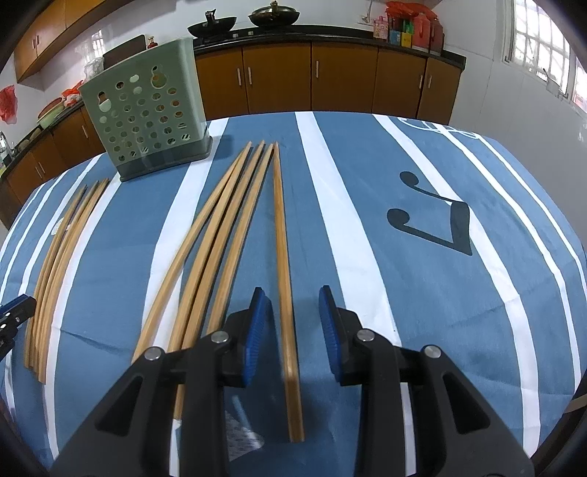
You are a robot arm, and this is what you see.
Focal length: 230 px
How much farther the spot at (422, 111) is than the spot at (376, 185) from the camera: 42.5 inches.
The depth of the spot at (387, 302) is 5.0 inches.
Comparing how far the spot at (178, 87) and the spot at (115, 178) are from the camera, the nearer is the spot at (178, 87).
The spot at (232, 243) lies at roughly 6.0 inches from the camera.
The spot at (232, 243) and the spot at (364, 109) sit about 59.5 inches from each other.
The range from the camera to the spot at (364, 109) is 50.1 inches.
